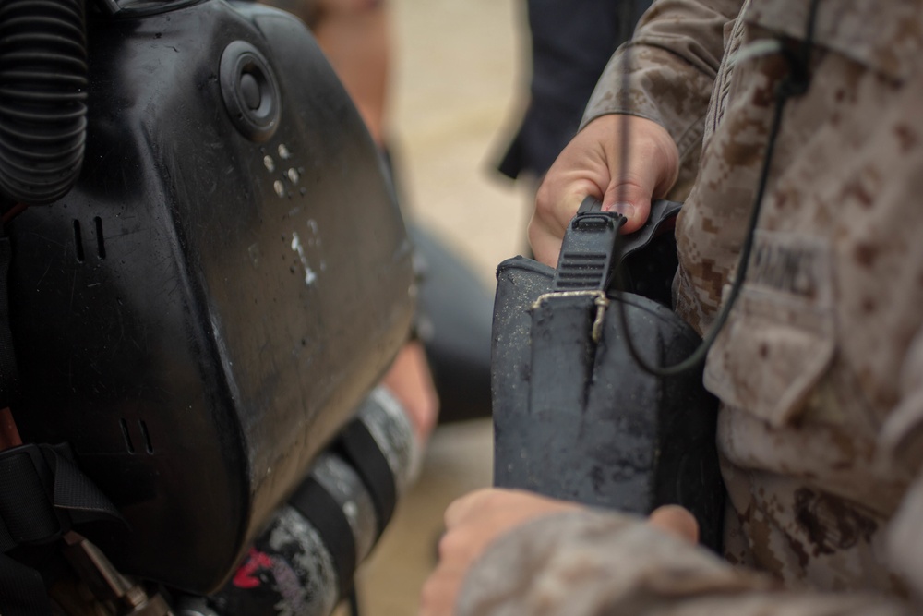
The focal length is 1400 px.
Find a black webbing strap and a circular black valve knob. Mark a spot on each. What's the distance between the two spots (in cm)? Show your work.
Black webbing strap: at (329, 528), depth ≈ 119.8 cm
Circular black valve knob: at (249, 90), depth ≈ 107.0 cm
Gap across the image ≈ 35.9 cm
Depth gap = 119.8 - 107.0 = 12.8 cm
Distance = √(gap across the image² + depth gap²) = √(35.9² + 12.8²) = 38.1 cm
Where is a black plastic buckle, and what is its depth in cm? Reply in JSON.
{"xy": [588, 248], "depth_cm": 94.3}
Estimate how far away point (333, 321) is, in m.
1.134
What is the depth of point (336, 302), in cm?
114.1
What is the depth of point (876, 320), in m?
0.777
